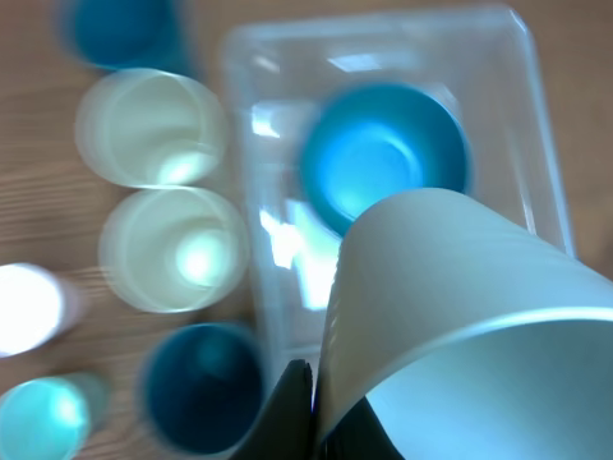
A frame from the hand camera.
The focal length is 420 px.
What's the camera's distance to the spot at pixel (104, 419), in mm?

435 millimeters or so.

I'd like the distance from the camera to the spot at pixel (31, 353). (Unit: mm)

Close to 437 millimeters.

How far are the spot at pixel (142, 110) and the spot at pixel (42, 240) from each other, in mm?

~214 millimeters

